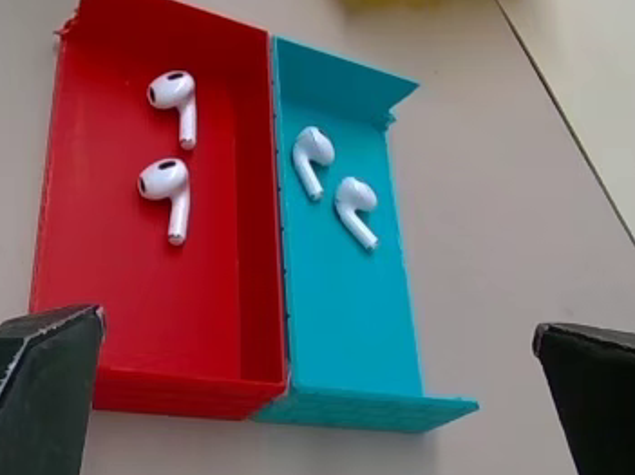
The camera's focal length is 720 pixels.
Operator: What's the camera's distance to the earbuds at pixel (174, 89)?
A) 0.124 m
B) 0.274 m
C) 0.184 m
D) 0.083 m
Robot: B)
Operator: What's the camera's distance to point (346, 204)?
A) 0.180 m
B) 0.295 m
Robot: B)
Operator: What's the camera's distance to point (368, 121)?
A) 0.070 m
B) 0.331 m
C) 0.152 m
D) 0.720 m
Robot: B)
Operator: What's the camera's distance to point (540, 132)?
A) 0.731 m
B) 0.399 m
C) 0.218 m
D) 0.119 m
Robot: B)
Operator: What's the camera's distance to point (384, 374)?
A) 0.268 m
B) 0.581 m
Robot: A)
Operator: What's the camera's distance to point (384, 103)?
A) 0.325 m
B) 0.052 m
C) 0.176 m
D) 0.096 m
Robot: A)
